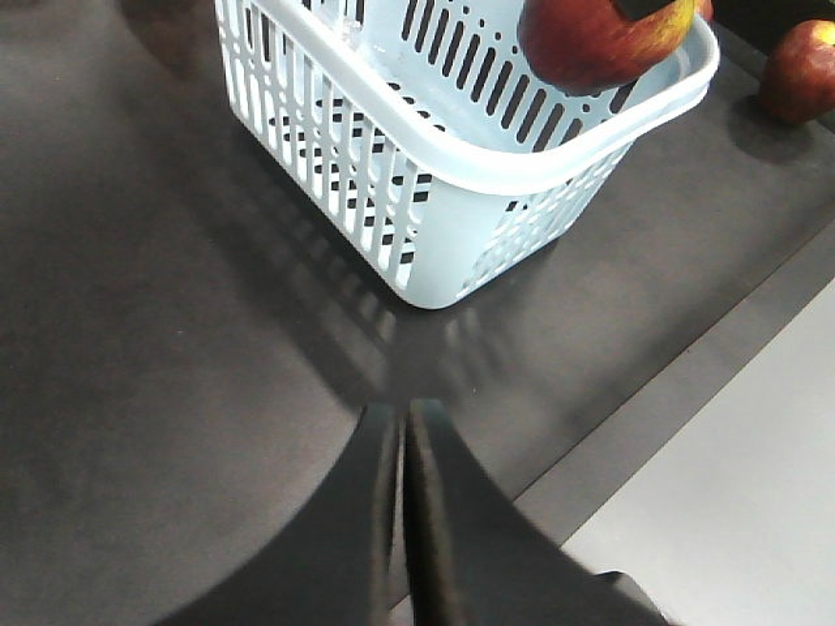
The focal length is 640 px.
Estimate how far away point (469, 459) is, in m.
0.094
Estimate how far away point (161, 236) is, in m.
0.392
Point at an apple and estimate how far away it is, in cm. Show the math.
Pixel: (796, 94)
Edges: (795, 25), (795, 123)
Size in pixels = 123 - 25 = 98 px
True size ≈ 8.0 cm
Depth = focal length * true size / size in pixels = 640 * 8.0 / 98 = 52.2 cm
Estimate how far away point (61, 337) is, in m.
0.342
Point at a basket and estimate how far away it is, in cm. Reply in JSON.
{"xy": [405, 111], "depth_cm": 26.6}
